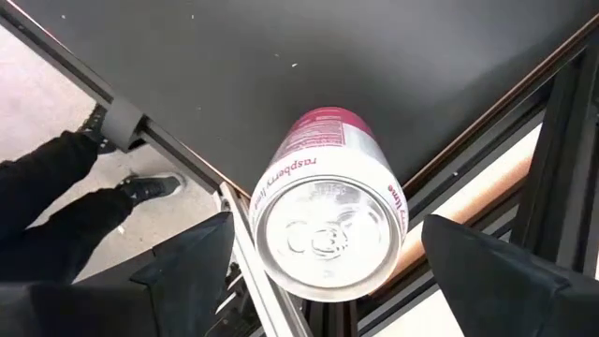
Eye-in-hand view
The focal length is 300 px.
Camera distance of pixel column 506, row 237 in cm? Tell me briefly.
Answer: Measured from the camera, pixel column 506, row 237 is 22.4 centimetres away.
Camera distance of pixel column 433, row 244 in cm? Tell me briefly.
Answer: Measured from the camera, pixel column 433, row 244 is 9.8 centimetres away.
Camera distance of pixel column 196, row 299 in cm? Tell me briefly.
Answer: Measured from the camera, pixel column 196, row 299 is 7.6 centimetres away.
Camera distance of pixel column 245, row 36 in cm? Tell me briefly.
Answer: Measured from the camera, pixel column 245, row 36 is 21.6 centimetres away.
